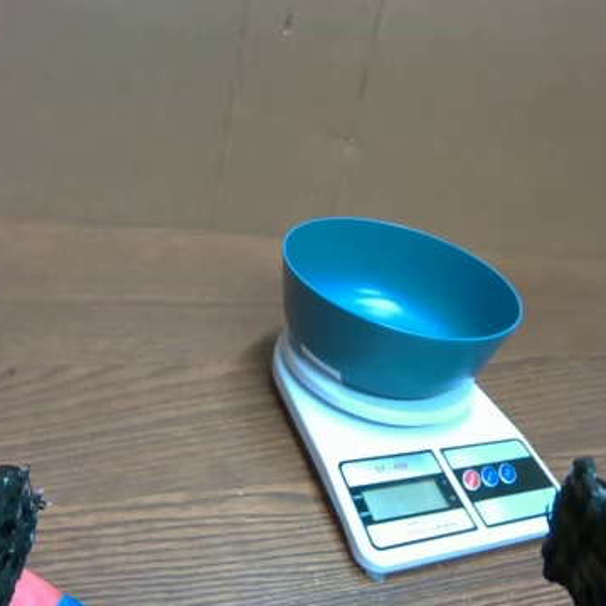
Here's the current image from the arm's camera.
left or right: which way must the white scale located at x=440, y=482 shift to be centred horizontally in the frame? left
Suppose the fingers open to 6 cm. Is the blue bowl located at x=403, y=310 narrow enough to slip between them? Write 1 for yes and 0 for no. 0
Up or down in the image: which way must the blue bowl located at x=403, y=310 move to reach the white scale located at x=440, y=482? down
